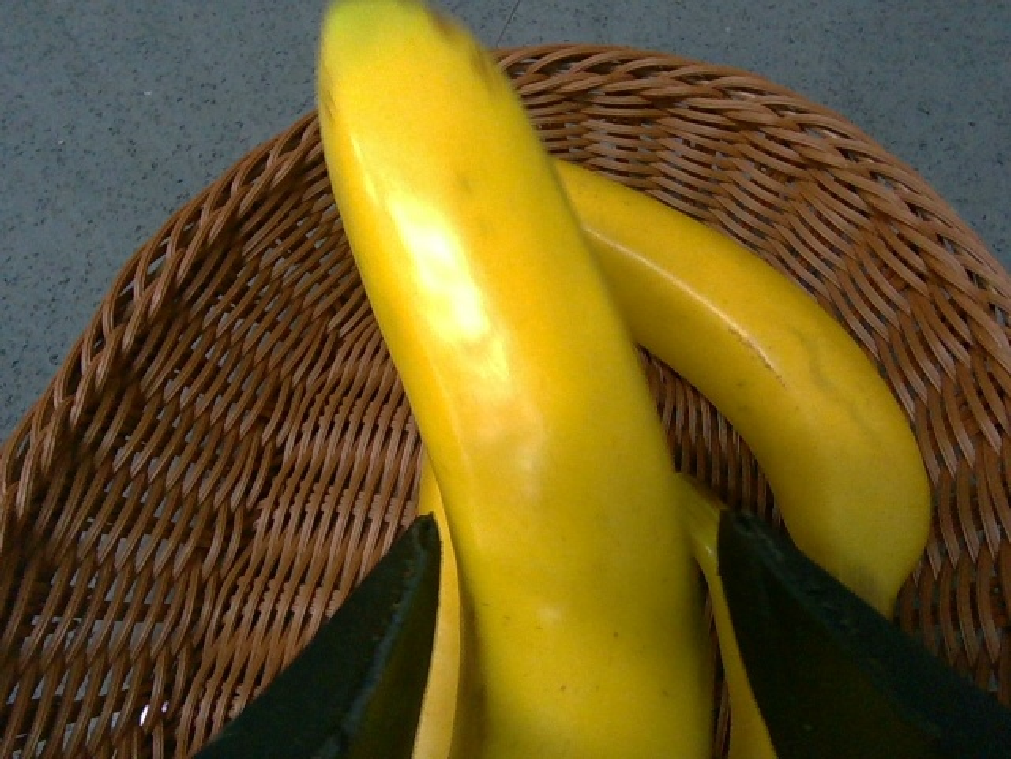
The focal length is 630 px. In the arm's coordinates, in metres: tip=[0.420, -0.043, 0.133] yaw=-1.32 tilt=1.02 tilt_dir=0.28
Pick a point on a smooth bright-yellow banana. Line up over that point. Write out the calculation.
Smooth bright-yellow banana: at (506, 445)
Spot straight below the gripper: (555, 528)
Error right in the picture ≈ -0.007 m
Error up in the picture ≈ 0.007 m
Picture right, in the arm's axes = (cos(yaw), sin(yaw)) = (cos(-1.32), sin(-1.32)) = (0.248, -0.969)
Picture up, in the arm's axes = (-sin(yaw), cos(yaw)) = (0.969, 0.248)
Move = error right × picture right + error up × picture up = -0.007 × (0.248, -0.969) + 0.007 × (0.969, 0.248) = (0.005, 0.009) m
Goal = tip + move = (0.420, -0.043) + (0.005, 0.009) = (0.425, -0.034) m
Length of the move = √(0.005² + 0.009²) = 0.010 m
Lined up before moving (within 0.02 m)? 0.010 < 0.02, so yes
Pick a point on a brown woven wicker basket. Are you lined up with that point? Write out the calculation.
Brown woven wicker basket: at (190, 411)
Spot straight below the gripper: (555, 528)
Error right in the picture ≈ -0.108 m
Error up in the picture ≈ 0.055 m
Picture right, in the arm's axes = (cos(yaw), sin(yaw)) = (cos(-1.32), sin(-1.32)) = (0.248, -0.969)
Picture up, in the arm's axes = (-sin(yaw), cos(yaw)) = (0.969, 0.248)
Move = error right × picture right + error up × picture up = -0.108 × (0.248, -0.969) + 0.055 × (0.969, 0.248) = (0.027, 0.118) m
Goal = tip + move = (0.420, -0.043) + (0.027, 0.118) = (0.447, 0.075) m
Length of the move = √(0.027² + 0.118²) = 0.121 m
Lined up (within 0.02 m)? 0.121 ≥ 0.02, so no
